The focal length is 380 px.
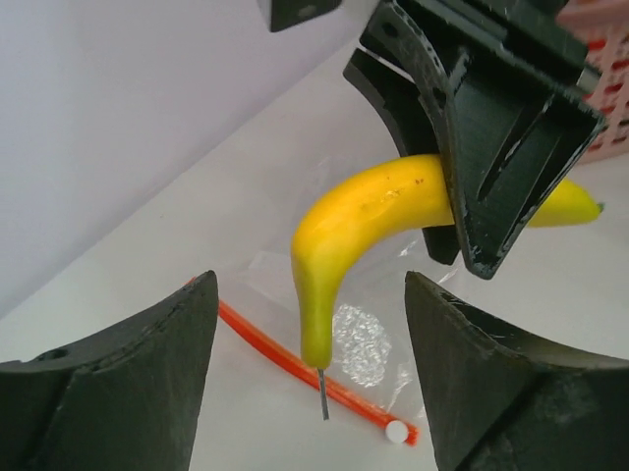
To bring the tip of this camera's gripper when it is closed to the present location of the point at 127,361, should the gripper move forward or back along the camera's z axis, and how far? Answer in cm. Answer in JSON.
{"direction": "back", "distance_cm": 7.1}

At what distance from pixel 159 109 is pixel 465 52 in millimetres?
585

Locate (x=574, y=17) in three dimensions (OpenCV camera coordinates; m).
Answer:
(0.184, -0.157, 0.272)

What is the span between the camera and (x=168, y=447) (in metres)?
0.10

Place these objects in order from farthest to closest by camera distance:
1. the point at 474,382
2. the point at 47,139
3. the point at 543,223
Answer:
the point at 47,139
the point at 543,223
the point at 474,382

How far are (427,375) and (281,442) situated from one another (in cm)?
24.8

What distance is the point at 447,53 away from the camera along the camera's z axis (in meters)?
0.15

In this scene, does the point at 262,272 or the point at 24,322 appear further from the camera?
the point at 24,322

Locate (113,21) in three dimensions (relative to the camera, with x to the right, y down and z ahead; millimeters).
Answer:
(-289, -305, 535)

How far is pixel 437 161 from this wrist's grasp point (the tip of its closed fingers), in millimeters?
81

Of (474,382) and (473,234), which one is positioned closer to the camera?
(474,382)

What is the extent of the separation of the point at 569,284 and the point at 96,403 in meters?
0.36

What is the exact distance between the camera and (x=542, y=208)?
0.17 metres

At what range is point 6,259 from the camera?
567mm

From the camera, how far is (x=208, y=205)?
58.7 centimetres

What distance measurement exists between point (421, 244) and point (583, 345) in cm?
16.4

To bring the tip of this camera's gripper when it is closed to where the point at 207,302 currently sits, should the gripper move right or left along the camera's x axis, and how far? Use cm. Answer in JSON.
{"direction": "left", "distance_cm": 3.7}

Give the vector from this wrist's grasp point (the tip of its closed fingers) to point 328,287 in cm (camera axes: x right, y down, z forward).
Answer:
(0.7, 0.2, 0.4)

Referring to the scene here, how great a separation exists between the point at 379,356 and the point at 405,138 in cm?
21.1

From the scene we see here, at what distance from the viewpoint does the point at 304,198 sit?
0.52 m

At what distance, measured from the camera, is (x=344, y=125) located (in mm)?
601

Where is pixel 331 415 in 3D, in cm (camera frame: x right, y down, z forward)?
(1.2, 15.2, 32.3)

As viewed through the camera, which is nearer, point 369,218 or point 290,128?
point 369,218

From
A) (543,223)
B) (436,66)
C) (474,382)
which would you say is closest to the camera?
(474,382)

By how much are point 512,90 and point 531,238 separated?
249mm

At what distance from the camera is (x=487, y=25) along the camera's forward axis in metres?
0.14

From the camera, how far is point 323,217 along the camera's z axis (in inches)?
6.19
